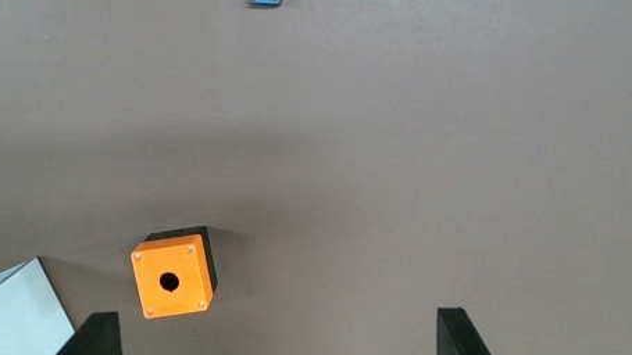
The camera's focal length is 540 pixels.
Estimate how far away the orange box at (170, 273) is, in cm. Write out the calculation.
Real size ≈ 8.3 cm
Endpoints: (136, 280), (213, 265)
Size in the image = √((213 − 136)² + (280 − 265)²) = 78 px
Depth = focal length × real size / size in the image = 540 × 8.3 / 78 = 57.5 cm
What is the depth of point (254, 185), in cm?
63.1
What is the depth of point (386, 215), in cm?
63.4
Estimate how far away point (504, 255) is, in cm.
63.8
